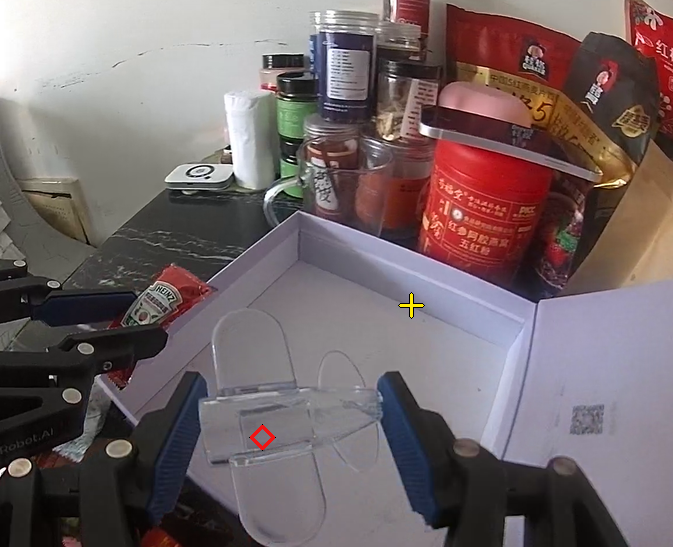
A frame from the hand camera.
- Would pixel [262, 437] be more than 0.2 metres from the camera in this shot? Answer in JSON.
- {"estimate": false}
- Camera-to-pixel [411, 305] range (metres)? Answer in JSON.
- {"estimate_m": 0.333}
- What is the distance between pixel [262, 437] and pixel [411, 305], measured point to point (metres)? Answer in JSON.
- {"estimate_m": 0.245}
